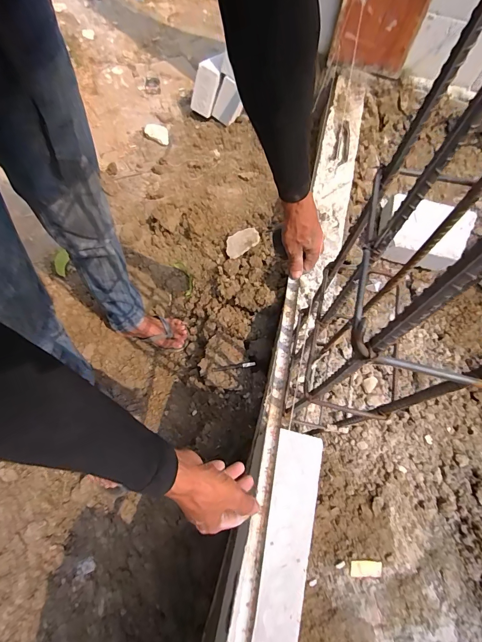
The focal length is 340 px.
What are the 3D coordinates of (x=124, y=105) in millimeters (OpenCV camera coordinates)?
(-530, -981, 1540)

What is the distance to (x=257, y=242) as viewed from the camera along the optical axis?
3.657 ft

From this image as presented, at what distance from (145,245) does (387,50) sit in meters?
1.09

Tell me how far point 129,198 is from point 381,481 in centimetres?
128.7

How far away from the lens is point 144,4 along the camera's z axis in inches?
69.20

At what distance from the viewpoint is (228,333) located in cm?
97.3

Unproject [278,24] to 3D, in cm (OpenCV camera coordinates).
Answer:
(3.3, -26.6, 30.3)

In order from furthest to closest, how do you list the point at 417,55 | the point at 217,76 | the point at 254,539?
the point at 217,76 > the point at 417,55 > the point at 254,539

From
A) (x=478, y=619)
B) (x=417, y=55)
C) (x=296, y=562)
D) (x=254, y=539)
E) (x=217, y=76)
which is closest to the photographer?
(x=254, y=539)

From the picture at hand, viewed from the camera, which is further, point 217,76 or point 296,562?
point 217,76

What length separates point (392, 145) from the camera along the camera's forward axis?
1.29 meters

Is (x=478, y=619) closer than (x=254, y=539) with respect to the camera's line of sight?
No

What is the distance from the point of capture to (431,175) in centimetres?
19.8

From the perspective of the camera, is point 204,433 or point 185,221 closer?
point 204,433

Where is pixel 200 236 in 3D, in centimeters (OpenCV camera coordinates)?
(-14.4, -29.9, 119.5)

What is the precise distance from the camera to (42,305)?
22.87 inches

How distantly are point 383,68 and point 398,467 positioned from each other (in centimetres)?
135.3

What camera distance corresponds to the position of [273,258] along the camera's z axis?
1.07 metres

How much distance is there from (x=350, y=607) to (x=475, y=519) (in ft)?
1.25

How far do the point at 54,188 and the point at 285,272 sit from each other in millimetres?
651

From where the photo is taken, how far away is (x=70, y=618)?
2.387 feet

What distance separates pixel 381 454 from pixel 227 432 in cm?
36.4

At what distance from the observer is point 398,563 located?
70.7cm
